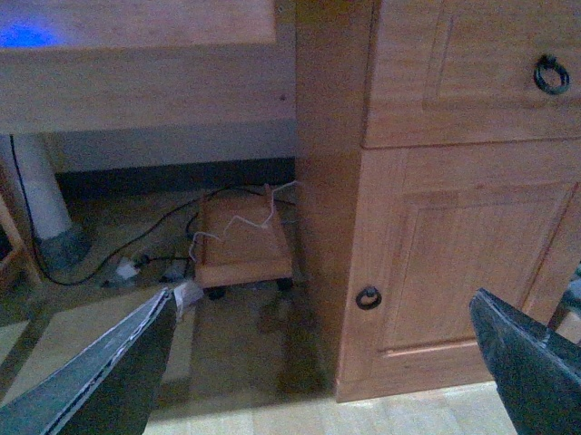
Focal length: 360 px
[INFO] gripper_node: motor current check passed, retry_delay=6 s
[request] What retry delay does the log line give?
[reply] 6 s
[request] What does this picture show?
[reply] It shows the space under a piece of wooden furniture, with cables and a low wheeled platform on the floor beside a wooden cabinet.
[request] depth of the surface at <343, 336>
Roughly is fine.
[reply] The camera's distance to the surface at <343, 336> comes out to 62 centimetres.
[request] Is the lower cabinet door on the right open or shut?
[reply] The lower cabinet door is shut.
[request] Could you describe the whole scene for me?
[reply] A wooden desk or counter stands over a floor, with a panelled wooden cabinet with dark ring pulls on the right. In the shadowy space underneath there is a low wooden platform on casters, along with some black and white cables and a pale pipe on the left. Two dark gripper fingers reach in from the bottom corners.
